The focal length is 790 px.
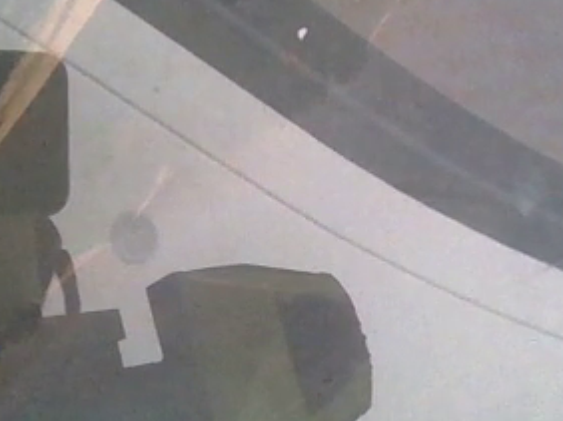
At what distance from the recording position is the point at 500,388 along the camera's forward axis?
0.431 feet

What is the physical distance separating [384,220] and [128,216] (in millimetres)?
39

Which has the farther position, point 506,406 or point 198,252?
point 506,406

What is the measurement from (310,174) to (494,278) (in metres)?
0.037

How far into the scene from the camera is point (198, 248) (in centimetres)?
10.9

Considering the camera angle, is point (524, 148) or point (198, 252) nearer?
point (198, 252)

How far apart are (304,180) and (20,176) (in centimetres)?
4.0

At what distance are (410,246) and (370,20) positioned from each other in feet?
0.114

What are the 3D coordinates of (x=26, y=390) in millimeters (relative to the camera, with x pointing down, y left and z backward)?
(23, 33, -101)

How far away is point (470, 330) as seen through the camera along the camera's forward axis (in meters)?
0.128

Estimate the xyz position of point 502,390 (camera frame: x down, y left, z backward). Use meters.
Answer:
(0.029, -0.036, -0.131)

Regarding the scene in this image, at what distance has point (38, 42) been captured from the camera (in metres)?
0.098

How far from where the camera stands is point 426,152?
0.122 meters

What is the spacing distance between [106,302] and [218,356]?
0.059ft

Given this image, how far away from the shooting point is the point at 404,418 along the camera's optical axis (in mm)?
124

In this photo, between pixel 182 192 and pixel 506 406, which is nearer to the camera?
pixel 182 192

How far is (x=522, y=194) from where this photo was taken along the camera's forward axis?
130mm

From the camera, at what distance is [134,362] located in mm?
107

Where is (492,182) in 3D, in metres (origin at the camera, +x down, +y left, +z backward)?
(-0.005, -0.033, -0.127)

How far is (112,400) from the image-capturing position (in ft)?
0.347
